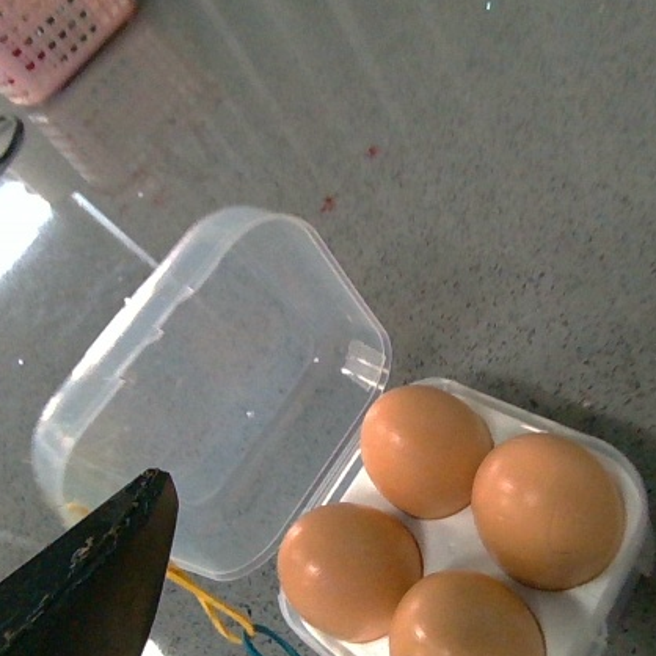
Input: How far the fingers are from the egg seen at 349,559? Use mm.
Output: 97 millimetres
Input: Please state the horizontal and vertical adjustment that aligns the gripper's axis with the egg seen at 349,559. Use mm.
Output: left 13 millimetres; down 79 millimetres
